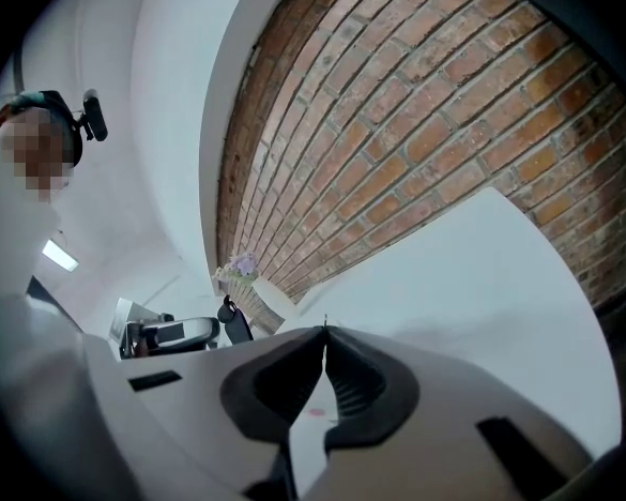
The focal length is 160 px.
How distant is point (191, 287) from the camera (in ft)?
7.937

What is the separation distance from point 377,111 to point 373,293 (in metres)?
0.414

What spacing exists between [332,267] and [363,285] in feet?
0.772

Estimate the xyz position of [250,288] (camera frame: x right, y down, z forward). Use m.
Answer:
(-0.595, 0.363, 1.487)

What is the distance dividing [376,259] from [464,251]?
271 millimetres

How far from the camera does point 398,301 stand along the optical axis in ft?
0.888

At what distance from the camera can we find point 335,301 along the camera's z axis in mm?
477

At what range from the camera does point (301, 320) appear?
55.5 cm

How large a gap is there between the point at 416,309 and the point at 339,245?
361 millimetres

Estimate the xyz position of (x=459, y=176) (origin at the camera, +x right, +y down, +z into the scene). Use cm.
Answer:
(31.0, -15.9, 24.9)

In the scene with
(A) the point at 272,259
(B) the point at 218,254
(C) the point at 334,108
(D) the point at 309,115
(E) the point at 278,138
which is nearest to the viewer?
(C) the point at 334,108

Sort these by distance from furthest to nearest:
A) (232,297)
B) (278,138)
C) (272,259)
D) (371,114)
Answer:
(232,297) → (272,259) → (278,138) → (371,114)

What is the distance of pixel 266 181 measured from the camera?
22.68 inches

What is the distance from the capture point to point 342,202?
17.88 inches

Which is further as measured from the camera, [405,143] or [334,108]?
[334,108]

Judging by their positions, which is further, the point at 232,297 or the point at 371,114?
the point at 232,297

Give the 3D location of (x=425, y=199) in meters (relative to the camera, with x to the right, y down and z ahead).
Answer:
(0.263, -0.120, 0.321)

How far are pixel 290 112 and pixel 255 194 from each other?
1.209 feet

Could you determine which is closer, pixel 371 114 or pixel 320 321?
pixel 371 114

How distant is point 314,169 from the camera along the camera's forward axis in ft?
1.455

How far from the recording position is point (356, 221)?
1.518 ft

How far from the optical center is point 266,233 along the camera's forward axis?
2.566ft

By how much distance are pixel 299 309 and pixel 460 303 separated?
0.535 metres
